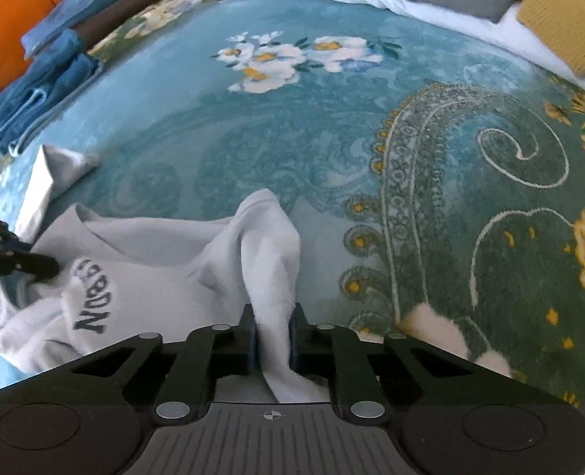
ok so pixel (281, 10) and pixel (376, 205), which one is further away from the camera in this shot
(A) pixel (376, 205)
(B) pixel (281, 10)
(B)
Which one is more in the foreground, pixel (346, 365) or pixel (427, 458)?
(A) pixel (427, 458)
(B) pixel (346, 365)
(A)
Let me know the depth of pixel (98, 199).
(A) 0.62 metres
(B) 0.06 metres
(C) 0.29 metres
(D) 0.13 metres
(C)
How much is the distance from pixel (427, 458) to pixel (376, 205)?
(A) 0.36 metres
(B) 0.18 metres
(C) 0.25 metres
(B)
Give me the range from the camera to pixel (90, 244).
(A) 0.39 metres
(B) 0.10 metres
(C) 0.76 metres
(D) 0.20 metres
(D)
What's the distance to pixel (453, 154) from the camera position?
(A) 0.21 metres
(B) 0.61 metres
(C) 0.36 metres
(A)
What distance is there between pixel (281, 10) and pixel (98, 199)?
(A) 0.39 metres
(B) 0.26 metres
(A)
